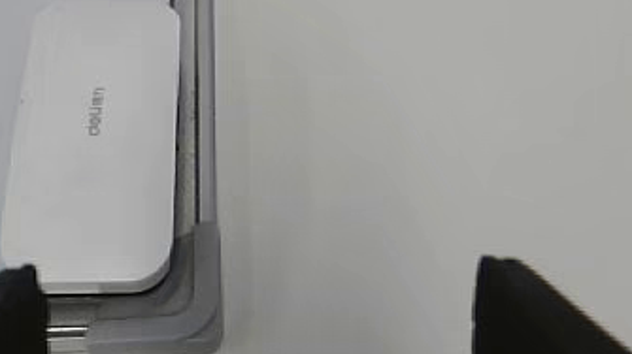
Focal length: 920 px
From the end effector fingertips to the eraser at x=95, y=144 it is 9.5 in.
